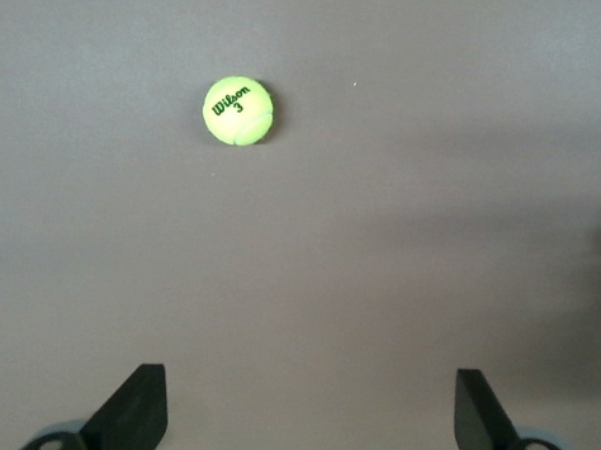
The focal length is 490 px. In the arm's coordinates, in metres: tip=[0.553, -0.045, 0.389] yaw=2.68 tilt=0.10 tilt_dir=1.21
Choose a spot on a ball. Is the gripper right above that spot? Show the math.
Ball: pixel (237, 112)
Spot straight below the gripper: (329, 201)
Offset right in the image ≈ -0.085 m
Offset up in the image ≈ 0.099 m
Image right, in the arm's axes = (cos(yaw), sin(yaw)) = (cos(2.68), sin(2.68)) = (-0.895, 0.445)
Image up, in the arm's axes = (-sin(yaw), cos(yaw)) = (-0.445, -0.895)
Move = offset right * image right + offset up * image up = -0.085 * (-0.895, 0.445) + 0.099 * (-0.445, -0.895) = (0.032, -0.126) m
New position = tip + move = (0.553, -0.045) + (0.032, -0.126) = (0.585, -0.171) m
Length of the move = sqrt(0.032^2 + (-0.126)^2) = 0.130 m
Lined up (within 0.02 m)? 0.130 >= 0.02, so no
